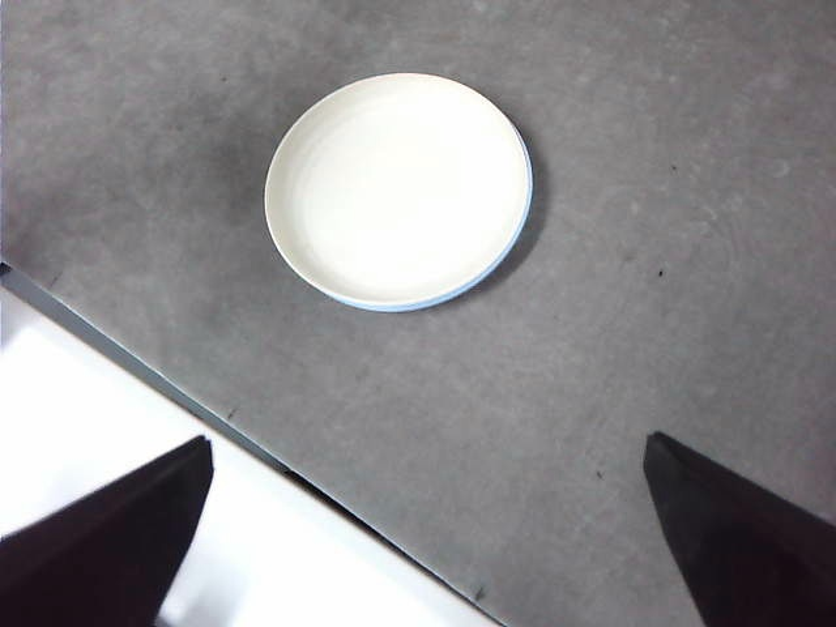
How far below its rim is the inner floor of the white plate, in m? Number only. 0.019
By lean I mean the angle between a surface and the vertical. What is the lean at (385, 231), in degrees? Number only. 89
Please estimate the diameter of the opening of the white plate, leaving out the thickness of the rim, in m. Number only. 0.196
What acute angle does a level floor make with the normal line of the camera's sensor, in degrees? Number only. 67
